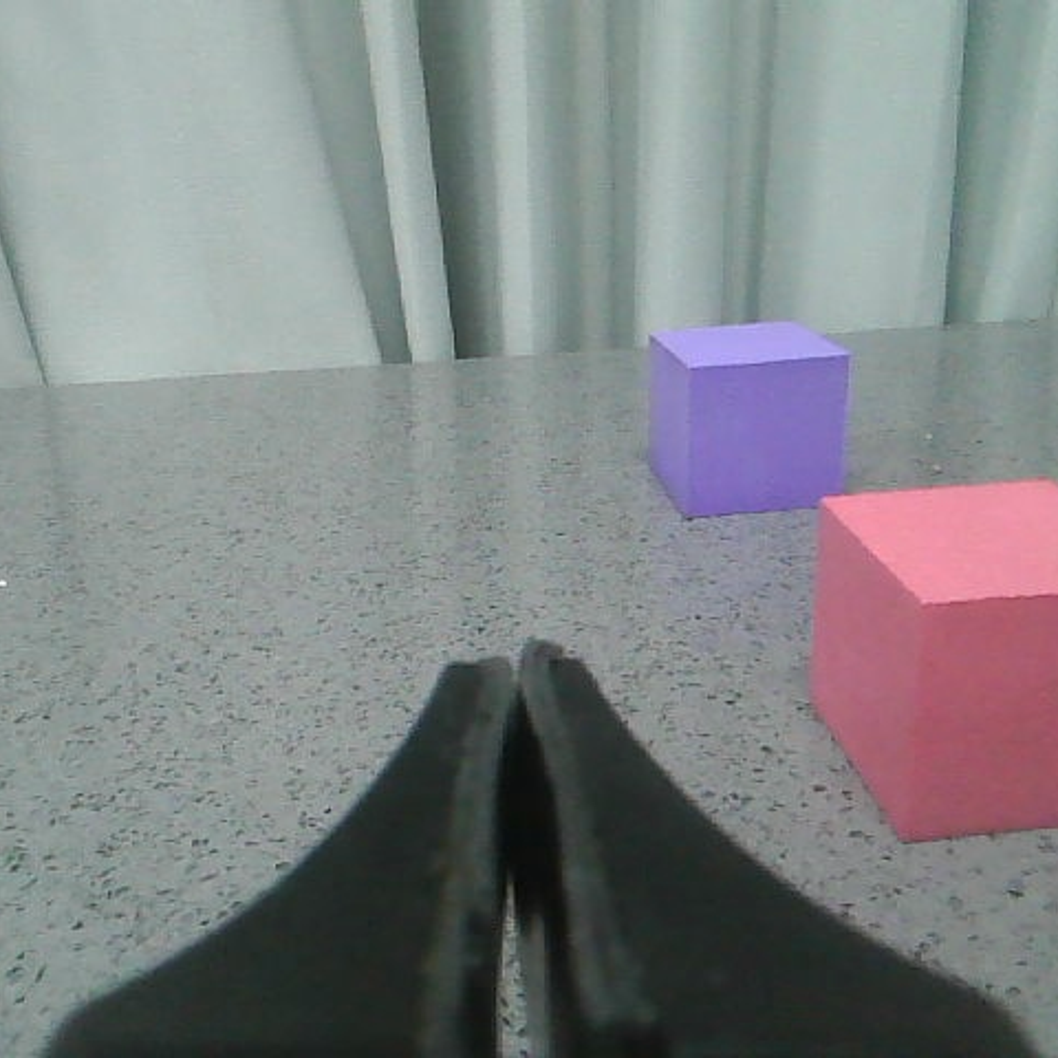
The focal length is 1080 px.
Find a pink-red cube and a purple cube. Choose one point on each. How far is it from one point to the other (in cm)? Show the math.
Pink-red cube: pixel (999, 653), depth ≈ 22.3 cm
Purple cube: pixel (752, 417), depth ≈ 39.9 cm
Difference in the image plane ≈ 6.0 cm
Depth difference = 39.9 − 22.3 = 17.6 cm
Straight-line distance = √(difference in the image plane² + depth difference²) = √(6.0² + 17.6²) = 18.6 cm
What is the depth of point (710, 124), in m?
0.631
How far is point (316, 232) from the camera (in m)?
0.629
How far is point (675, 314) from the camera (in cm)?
66.5
